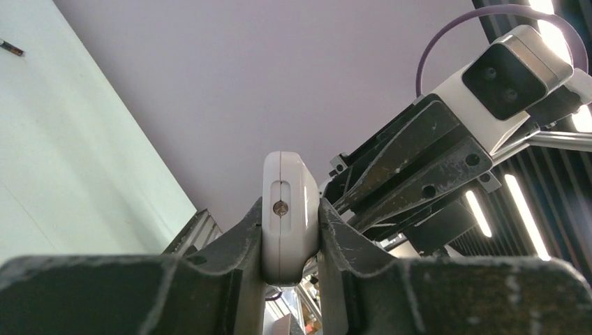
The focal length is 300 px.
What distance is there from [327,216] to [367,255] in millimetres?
39

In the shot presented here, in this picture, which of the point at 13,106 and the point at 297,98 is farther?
the point at 297,98

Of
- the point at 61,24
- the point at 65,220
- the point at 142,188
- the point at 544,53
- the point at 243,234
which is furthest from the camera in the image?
the point at 61,24

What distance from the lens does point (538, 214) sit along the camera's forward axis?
2733mm

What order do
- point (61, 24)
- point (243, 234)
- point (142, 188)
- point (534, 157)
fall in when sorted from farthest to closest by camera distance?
point (534, 157), point (61, 24), point (142, 188), point (243, 234)

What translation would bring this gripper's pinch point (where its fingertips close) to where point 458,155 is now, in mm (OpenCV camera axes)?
(101, -26, 37)

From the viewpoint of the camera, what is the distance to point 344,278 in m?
0.062

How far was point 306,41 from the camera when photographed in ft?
2.549

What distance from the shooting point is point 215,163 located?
2.660 feet

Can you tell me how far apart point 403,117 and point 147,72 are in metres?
0.744

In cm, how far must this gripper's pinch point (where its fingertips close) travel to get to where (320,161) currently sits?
68.5

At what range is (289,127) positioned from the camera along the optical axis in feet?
2.659

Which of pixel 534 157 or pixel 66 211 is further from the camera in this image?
pixel 534 157

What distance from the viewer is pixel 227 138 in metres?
0.802

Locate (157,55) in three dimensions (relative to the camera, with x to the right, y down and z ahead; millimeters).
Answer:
(-357, -285, 756)

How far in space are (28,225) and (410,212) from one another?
39.6 cm

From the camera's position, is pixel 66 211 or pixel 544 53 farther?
pixel 66 211

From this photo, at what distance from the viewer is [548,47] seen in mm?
166

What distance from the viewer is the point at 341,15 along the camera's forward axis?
0.771 metres

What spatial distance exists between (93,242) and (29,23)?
44.3cm

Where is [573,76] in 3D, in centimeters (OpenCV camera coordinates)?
(15.7, -5.2, 17.0)

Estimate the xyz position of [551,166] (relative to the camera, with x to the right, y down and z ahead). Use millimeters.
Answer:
(1892, -10, 2215)

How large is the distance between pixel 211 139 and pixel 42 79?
1.224 feet

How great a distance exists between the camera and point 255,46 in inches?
30.36

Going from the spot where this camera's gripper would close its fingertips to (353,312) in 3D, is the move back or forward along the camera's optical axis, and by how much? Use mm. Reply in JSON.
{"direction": "back", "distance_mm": 92}

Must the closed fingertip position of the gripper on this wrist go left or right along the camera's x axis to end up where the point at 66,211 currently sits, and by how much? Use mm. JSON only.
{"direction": "left", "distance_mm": 300}

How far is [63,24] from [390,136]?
78.9cm
